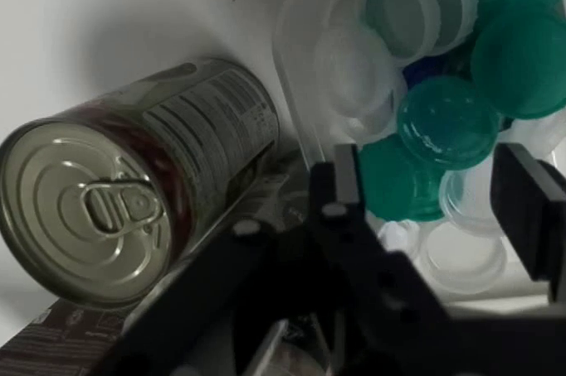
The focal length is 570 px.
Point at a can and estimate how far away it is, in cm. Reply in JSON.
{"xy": [120, 174], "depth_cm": 19.2}
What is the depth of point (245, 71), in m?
0.282
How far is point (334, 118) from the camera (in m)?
0.275
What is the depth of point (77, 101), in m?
0.321
